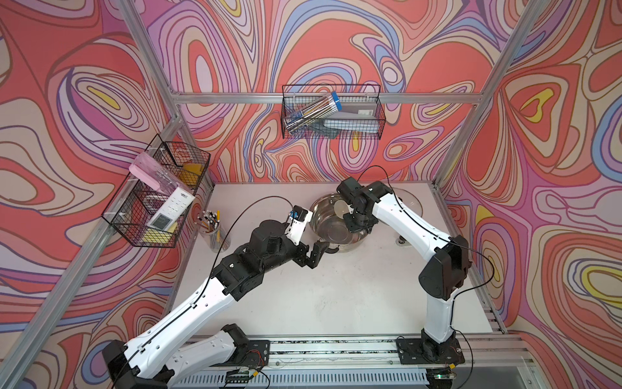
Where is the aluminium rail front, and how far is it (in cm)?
(514, 351), 77.2 cm
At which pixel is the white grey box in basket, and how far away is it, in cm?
(353, 116), 89.7 cm
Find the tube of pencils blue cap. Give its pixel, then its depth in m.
(294, 123), 0.822 m
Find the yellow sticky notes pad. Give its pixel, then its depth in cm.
(151, 236), 73.6 cm
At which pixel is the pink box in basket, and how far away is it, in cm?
(151, 170), 72.0 cm
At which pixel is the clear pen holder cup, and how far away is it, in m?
(209, 226), 0.874 m
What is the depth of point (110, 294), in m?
0.659
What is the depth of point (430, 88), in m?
0.914
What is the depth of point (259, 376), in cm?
71.1
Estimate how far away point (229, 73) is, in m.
0.865
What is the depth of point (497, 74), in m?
0.839
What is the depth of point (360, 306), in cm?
84.5
